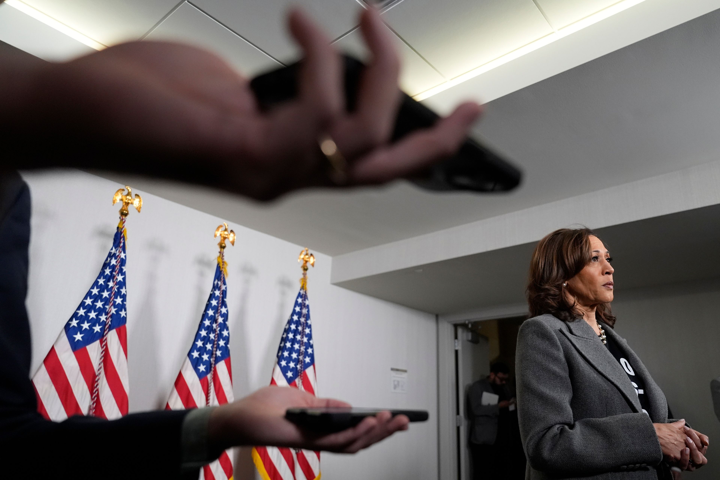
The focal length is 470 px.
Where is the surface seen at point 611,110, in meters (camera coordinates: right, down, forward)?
(1.11, -0.57, 2.10)

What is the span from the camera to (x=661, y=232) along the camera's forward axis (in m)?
2.78

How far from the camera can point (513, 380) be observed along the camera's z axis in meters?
5.10

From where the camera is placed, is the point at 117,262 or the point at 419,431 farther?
the point at 419,431

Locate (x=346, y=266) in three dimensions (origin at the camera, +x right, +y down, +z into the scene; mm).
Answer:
(-119, 222, 4023)

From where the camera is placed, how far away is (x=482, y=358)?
5184 millimetres

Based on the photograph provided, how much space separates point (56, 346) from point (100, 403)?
330 mm

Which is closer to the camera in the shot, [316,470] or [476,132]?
[476,132]

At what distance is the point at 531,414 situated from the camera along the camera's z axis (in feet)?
3.66

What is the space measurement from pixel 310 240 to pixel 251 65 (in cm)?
184

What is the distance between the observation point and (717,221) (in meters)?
2.63

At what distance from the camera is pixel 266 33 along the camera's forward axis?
1.92 meters

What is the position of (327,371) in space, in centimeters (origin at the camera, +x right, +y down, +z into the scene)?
(-26, 106, 379)

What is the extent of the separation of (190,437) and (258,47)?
184 cm

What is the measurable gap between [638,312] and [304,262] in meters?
2.73

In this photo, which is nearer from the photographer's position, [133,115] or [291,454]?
[133,115]

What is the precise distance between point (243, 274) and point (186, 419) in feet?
9.76

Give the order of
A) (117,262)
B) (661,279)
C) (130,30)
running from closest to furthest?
(130,30)
(117,262)
(661,279)

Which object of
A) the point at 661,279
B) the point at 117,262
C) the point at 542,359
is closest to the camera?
the point at 542,359

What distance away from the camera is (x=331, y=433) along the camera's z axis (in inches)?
16.6

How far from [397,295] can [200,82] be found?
13.7 ft

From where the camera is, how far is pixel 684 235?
2812 millimetres

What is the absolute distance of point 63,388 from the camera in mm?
2090
